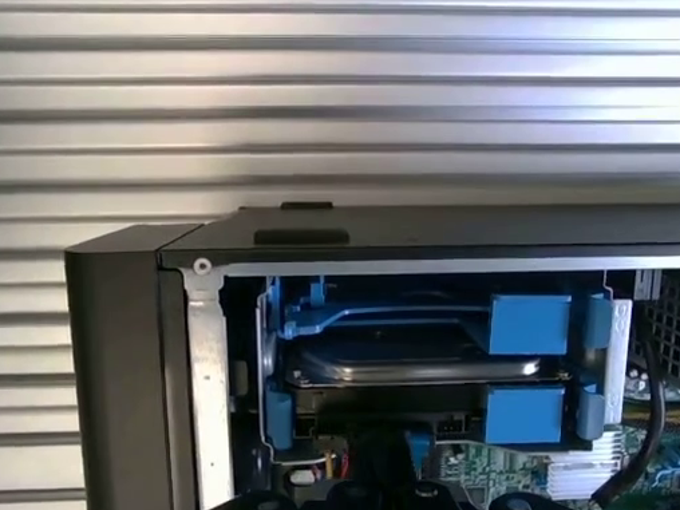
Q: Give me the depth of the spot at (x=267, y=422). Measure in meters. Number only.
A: 0.176
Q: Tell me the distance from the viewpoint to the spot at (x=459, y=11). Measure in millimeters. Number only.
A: 312
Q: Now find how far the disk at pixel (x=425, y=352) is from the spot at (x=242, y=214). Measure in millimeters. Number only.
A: 128
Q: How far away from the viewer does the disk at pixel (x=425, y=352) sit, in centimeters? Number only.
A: 18.8
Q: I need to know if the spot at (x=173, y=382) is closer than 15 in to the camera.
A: Yes.
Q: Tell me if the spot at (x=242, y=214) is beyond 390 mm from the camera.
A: No.
